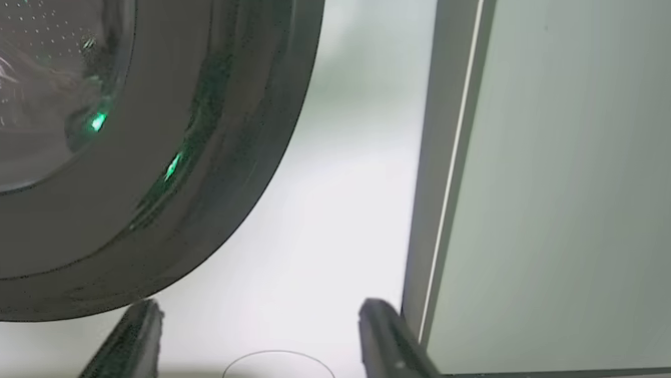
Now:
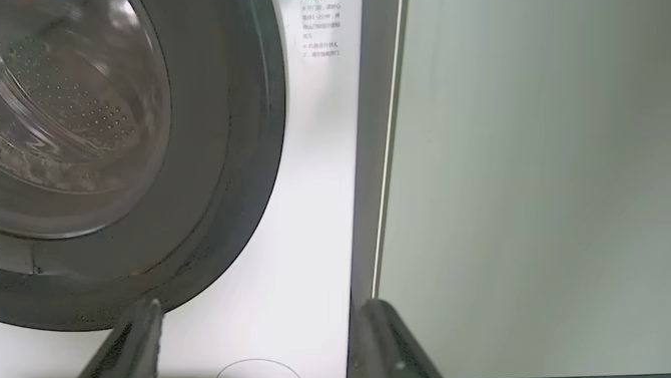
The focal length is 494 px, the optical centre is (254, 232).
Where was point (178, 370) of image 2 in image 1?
[177, 365]
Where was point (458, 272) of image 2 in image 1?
[555, 234]
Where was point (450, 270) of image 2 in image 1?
[544, 232]
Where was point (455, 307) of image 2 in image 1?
[544, 281]
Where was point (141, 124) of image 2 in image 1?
[95, 17]
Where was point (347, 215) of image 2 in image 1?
[407, 154]
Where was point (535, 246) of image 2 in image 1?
[669, 196]
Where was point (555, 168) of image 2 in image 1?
out of view
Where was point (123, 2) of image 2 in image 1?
out of view
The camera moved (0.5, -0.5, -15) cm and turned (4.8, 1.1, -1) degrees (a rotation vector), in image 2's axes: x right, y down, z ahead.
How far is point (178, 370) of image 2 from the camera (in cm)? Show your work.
In image 1: (177, 365)
Lens distortion: small
Corrected for the turn = (177, 365) rotated by (-4.8, -1.1, 1) degrees = (162, 410)
Disparity in y = 410 - 370 = 40 px
Pixels from centre = 410 - 232 = 178 px
Depth = (focal length × move down - pixels from centre × move ahead) / disparity = (494 × (-0.5) - 178 × (-15)) / 40 = (-247 - (-2670)) / 40 = 2423 / 40 = 60.6 cm
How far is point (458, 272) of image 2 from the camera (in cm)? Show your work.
In image 1: (555, 234)
Lens distortion: small
Corrected for the turn = (555, 234) rotated by (-4.8, -1.1, 1) degrees = (543, 280)
Disparity in x = 543 - 458 = 85 px
Pixels from centre = 543 - 254 = 289 px
Depth = (focal length × move right - pixels from centre × move ahead) / disparity = (494 × 0.5 - 289 × (-15)) / 85 = (247 - (-4335)) / 85 = 4582 / 85 = 53.9 cm
